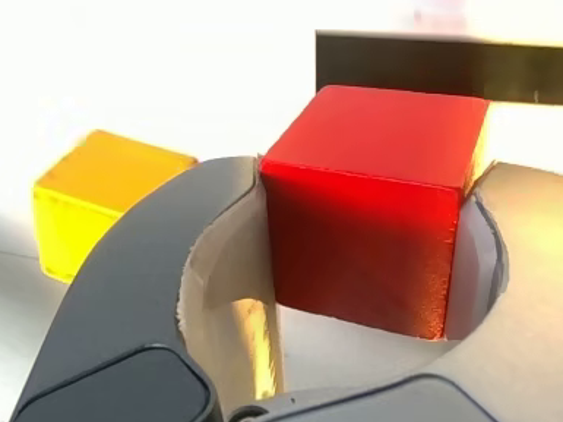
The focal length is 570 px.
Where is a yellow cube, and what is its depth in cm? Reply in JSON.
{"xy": [108, 172], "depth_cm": 18.9}
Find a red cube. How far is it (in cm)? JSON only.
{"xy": [376, 254], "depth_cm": 10.9}
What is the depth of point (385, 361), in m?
0.237
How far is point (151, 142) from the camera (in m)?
0.205
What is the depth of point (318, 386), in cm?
25.8
